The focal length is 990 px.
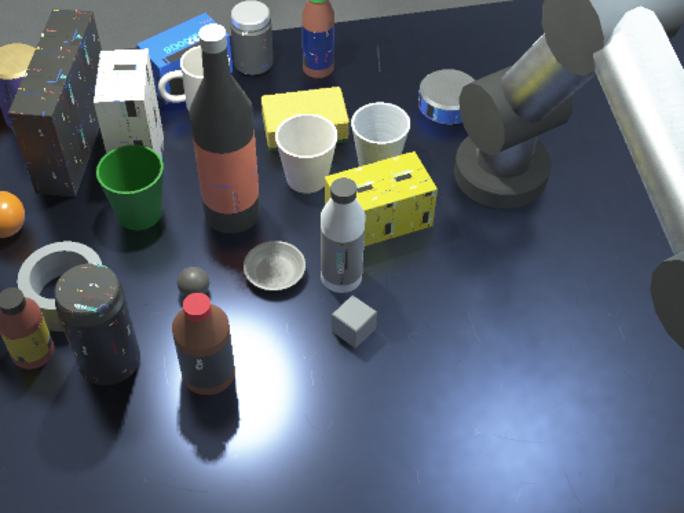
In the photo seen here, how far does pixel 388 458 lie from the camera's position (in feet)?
3.622

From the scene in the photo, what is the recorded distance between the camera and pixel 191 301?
1.062m

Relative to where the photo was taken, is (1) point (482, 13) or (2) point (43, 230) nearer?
(2) point (43, 230)

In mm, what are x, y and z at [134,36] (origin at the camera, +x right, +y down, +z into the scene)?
(-604, -641, 2856)

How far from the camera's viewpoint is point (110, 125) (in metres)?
1.257

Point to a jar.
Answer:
(97, 323)

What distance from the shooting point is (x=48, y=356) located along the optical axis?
3.843 feet

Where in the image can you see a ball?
(193, 281)

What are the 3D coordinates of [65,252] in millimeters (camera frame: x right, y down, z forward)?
(-348, -5, 1222)

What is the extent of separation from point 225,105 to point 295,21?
6.006 ft

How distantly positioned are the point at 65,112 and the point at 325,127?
1.124 feet

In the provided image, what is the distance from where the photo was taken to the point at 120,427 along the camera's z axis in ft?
3.677

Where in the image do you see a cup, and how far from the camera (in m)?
(132,175), 1.311 m

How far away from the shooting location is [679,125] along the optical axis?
3.016ft

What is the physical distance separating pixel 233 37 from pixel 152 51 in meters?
0.121

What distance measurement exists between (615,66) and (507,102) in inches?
9.61

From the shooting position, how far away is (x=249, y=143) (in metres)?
1.200

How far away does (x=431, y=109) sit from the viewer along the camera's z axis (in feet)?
4.654
